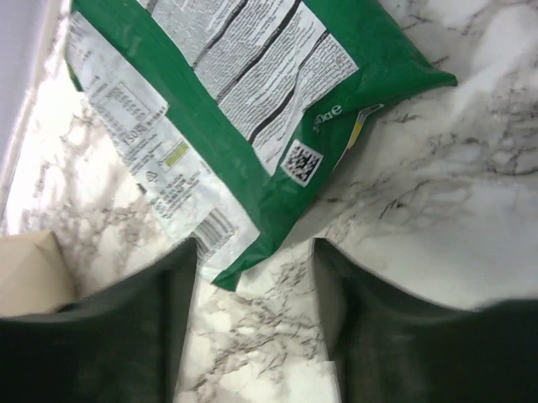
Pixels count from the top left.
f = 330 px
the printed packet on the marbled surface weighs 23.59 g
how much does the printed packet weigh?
23.59 g
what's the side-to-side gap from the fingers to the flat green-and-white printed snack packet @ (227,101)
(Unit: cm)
1.5 cm to the left
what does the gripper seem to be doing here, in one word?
grasping
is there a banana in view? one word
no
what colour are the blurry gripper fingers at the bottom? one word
black
